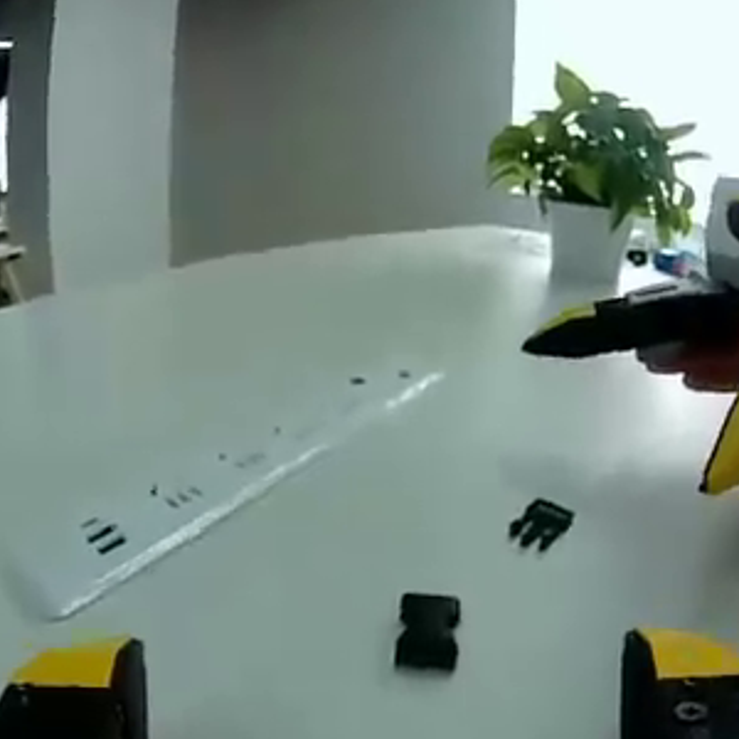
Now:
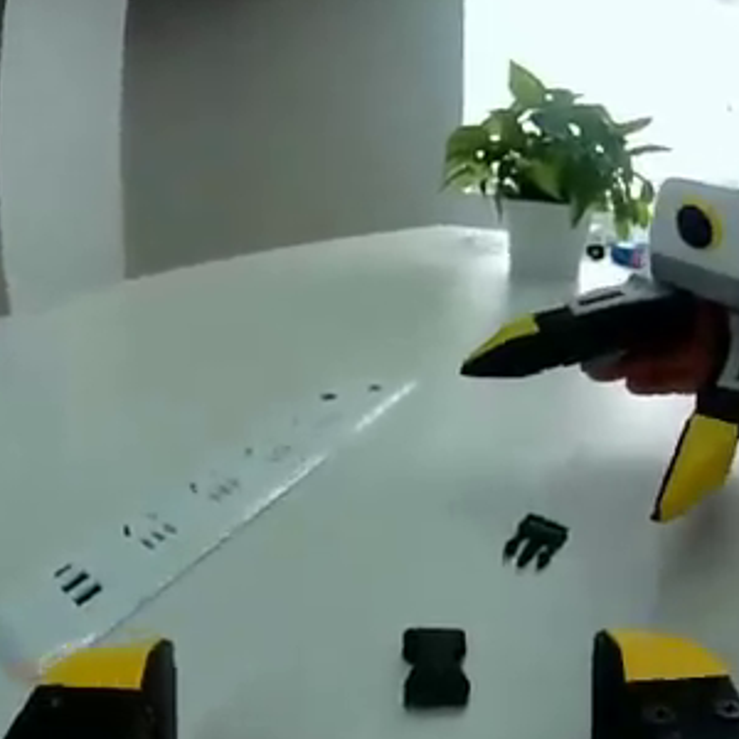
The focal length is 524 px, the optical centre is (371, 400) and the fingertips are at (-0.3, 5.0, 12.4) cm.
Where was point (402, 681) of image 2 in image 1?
[394, 641]
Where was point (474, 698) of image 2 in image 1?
[462, 663]
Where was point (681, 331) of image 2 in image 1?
[733, 330]
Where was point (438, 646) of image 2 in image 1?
[432, 611]
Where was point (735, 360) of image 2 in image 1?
out of view
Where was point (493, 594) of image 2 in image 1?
[501, 574]
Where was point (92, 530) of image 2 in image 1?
[119, 490]
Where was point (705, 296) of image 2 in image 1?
out of view
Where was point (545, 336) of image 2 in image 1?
[602, 321]
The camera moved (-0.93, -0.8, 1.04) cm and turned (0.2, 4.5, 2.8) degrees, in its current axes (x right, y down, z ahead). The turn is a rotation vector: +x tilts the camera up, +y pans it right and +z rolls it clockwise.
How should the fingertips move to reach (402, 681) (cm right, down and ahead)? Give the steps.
In image 1: (394, 641)
Lens distortion: too large to triangulate
Depth by eye: about 14.7 cm
Right of the camera: about 1.0 cm
Down from the camera: about 8.8 cm
Offset = (right, down, depth) - fingertips = (1.0, 8.8, 14.7) - (-0.3, 5.0, 12.4) = (1.3, 3.8, 2.3) cm
Is that point where the fingertips would close? no
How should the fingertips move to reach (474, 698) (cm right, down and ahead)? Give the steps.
In image 1: (462, 663)
Lens distortion: significant, but it mostly cancels in the depth
Without the rotation = (462, 663) rotated by (-0.2, -4.5, -2.8) degrees = (433, 659)
Shift in x = 433 - 474 = -41 px
Pixels from centre = 433 - 371 = 62 px
Depth = (focal length * move right - pixels from centre * move ahead) / shift = (524 * (-0.93) - 62 * 1.04) / (-41) = (-487.32 - 64.48) / (-41) = -551.8 / (-41) = 13.5 cm
Right of the camera: about 3.0 cm
Down from the camera: about 8.8 cm
Offset = (right, down, depth) - fingertips = (3.0, 8.8, 13.5) - (-0.3, 5.0, 12.4) = (3.3, 3.8, 1.1) cm
Is that point where the fingertips would close? no
